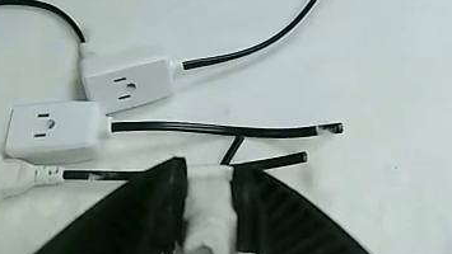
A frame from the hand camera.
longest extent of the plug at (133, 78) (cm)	5.1
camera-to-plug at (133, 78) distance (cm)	32.4
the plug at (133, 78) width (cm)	3.3
